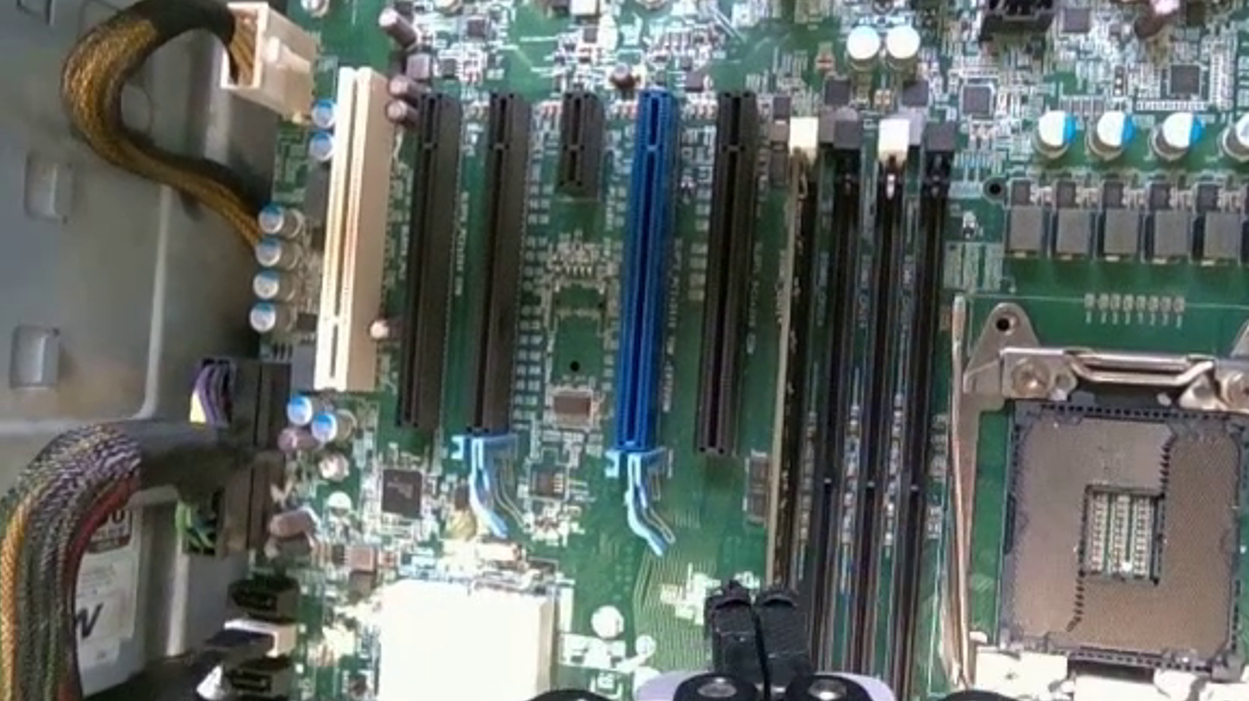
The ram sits 210 millimeters from the camera.
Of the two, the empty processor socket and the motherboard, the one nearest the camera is the empty processor socket.
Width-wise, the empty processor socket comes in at 49 millimeters.
